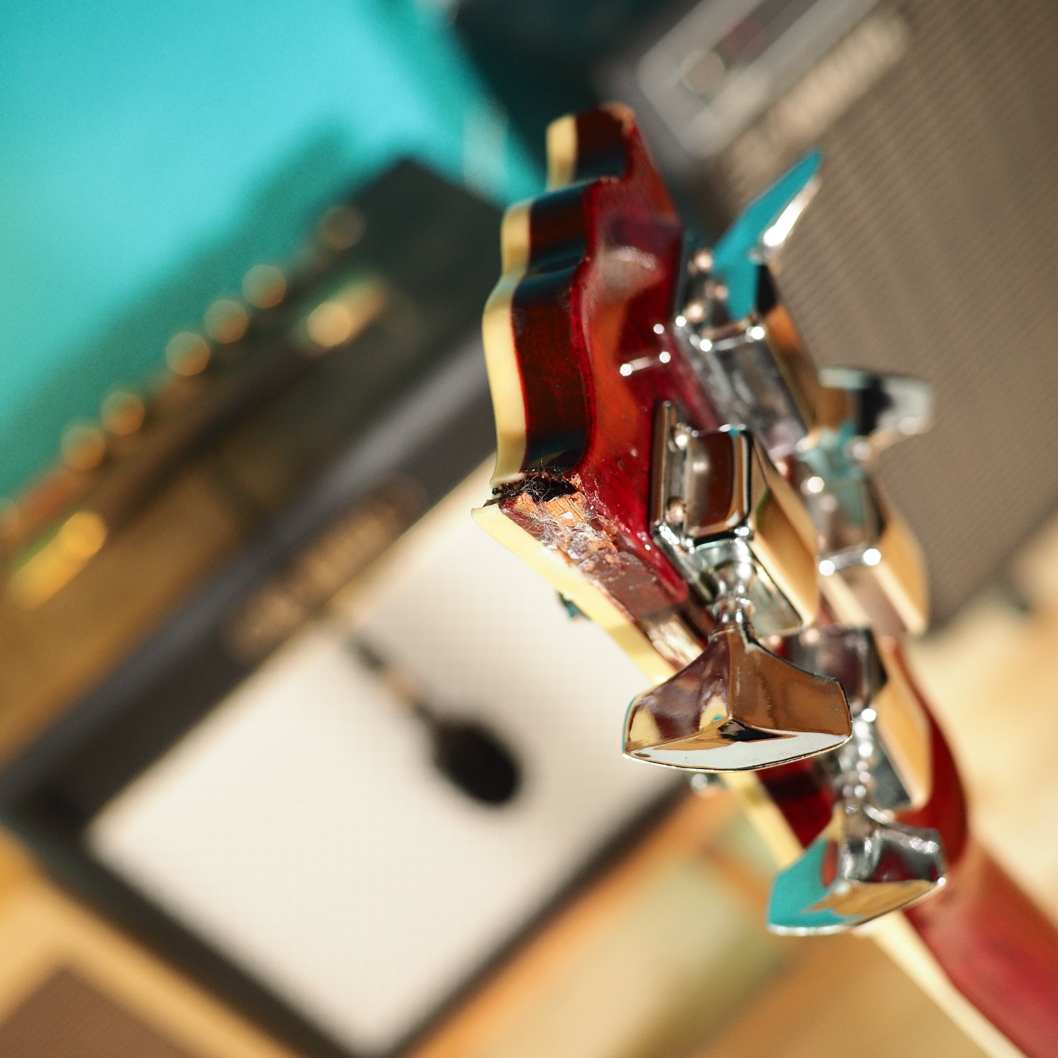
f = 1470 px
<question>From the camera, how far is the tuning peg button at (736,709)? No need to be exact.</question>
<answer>about 15 centimetres</answer>
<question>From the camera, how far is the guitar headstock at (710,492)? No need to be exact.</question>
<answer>about 16 centimetres</answer>
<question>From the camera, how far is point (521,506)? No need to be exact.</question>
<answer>about 14 centimetres</answer>
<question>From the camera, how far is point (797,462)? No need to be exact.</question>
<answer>about 20 centimetres</answer>
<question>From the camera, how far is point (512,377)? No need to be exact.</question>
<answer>about 15 centimetres</answer>
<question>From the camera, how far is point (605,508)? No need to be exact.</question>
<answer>about 15 centimetres</answer>
